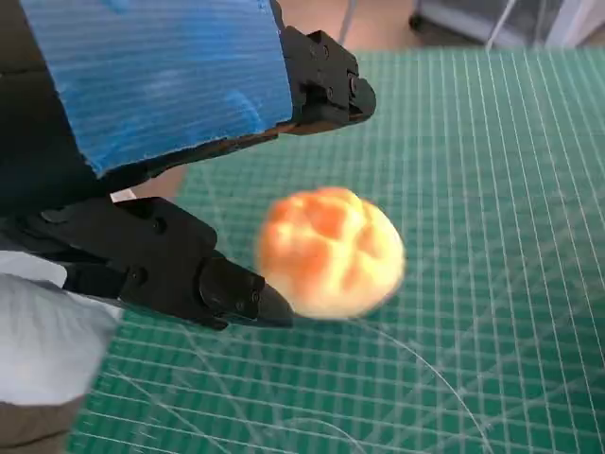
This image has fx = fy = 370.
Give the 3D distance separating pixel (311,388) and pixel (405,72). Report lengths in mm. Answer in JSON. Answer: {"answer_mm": 273}
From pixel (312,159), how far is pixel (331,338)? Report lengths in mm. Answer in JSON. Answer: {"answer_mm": 136}
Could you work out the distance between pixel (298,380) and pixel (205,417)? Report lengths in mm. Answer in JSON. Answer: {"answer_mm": 50}
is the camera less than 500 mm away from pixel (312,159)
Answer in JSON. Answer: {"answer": true}
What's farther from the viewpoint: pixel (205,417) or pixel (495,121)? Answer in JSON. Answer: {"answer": "pixel (495,121)"}
